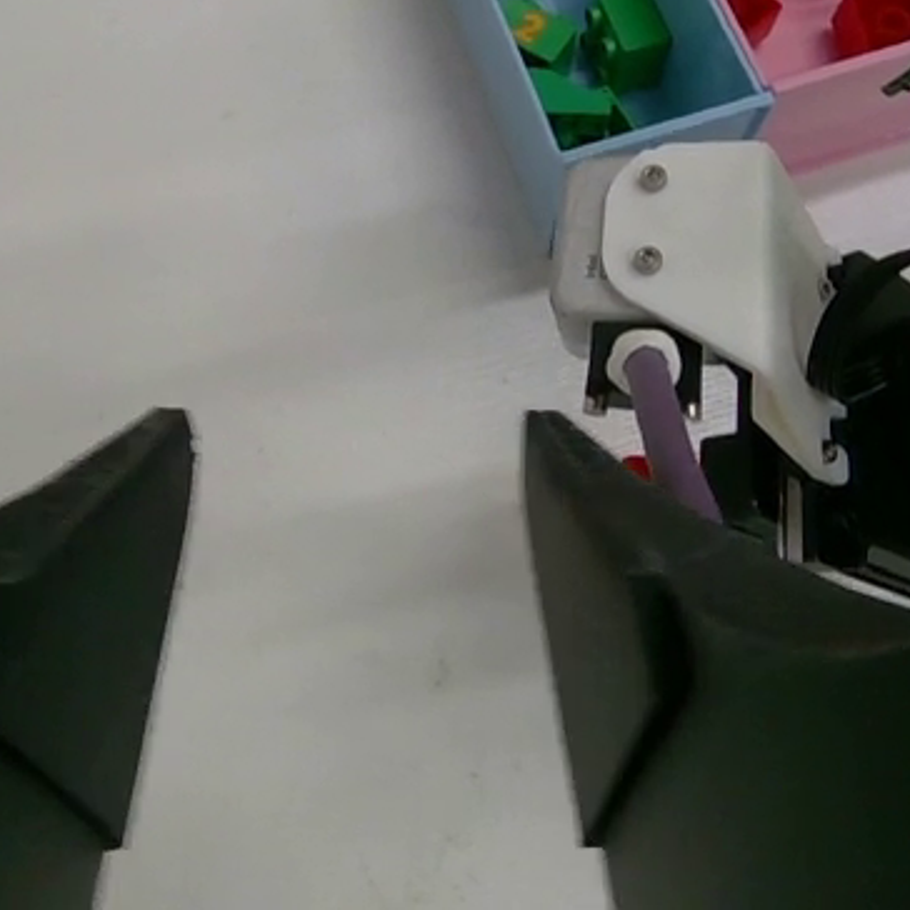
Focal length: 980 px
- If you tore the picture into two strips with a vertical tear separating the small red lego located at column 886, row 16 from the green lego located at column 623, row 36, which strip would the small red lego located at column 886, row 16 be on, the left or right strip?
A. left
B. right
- B
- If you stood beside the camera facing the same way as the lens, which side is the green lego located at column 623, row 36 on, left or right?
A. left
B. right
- B
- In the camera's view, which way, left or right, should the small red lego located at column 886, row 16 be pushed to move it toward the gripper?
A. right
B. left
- B
